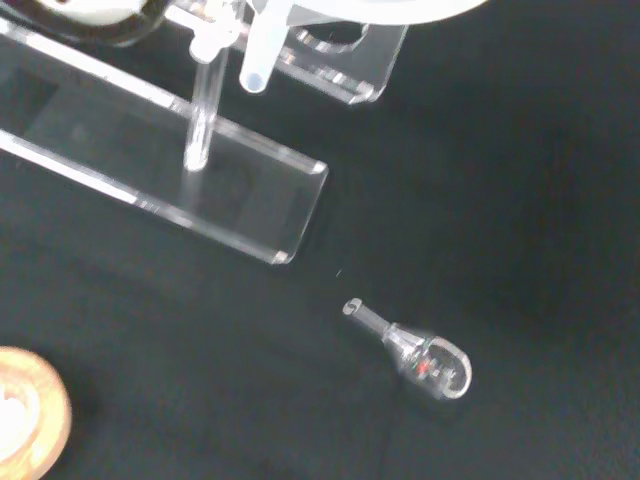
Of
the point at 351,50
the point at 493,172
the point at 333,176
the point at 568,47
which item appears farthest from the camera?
the point at 568,47

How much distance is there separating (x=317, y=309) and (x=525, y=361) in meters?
0.172

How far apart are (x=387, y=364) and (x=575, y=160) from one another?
0.984 feet

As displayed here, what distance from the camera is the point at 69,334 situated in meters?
0.398

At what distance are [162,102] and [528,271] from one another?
0.335m

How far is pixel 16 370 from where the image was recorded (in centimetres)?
35.3

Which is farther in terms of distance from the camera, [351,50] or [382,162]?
[382,162]

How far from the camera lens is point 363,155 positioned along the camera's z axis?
52.9 centimetres

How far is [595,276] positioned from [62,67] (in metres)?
0.477

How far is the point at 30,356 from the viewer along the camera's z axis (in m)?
0.362

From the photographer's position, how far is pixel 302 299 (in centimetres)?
45.4

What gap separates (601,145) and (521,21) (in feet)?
0.540

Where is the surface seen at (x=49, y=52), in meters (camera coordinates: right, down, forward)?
(-0.215, -0.149, 0.485)

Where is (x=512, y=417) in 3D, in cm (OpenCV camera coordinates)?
(14.1, 13.2, 46.0)

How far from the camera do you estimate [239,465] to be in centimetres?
39.2

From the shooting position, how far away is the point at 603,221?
57.3 cm

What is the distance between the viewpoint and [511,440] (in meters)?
0.452

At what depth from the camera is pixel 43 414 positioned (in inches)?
13.73

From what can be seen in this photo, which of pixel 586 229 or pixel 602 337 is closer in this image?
pixel 602 337

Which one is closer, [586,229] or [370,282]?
[370,282]

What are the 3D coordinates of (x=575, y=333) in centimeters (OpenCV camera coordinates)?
(20.9, 7.7, 50.9)

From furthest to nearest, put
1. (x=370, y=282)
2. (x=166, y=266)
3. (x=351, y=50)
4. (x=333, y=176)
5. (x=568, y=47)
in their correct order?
(x=568, y=47)
(x=333, y=176)
(x=370, y=282)
(x=166, y=266)
(x=351, y=50)

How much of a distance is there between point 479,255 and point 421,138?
0.121 metres
